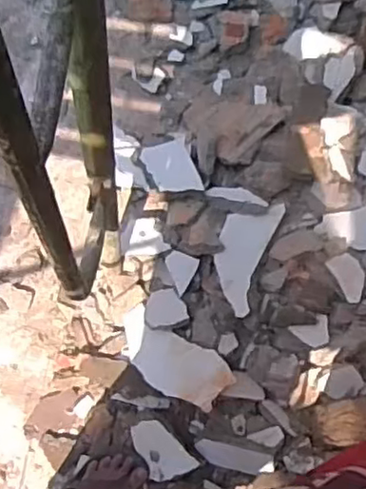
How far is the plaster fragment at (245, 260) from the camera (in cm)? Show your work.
Edge pixels: (277, 204), (236, 318)
Physical span ≈ 24.4 cm
Span in pixels = √((277 - 236)² + (318 - 204)²) = 121 px
Focal length ≈ 650 px
Distance = focal length × physical span / span in pixels = 650 × 24.4 / 121 = 131.1 cm
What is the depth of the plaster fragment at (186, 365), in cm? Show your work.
Edge pixels: (124, 317), (232, 383)
Physical span ≈ 25.6 cm
Span in pixels = √((232 - 124)² + (383 - 317)²) = 127 px
Distance = focal length × physical span / span in pixels = 650 × 25.6 / 127 = 131.0 cm
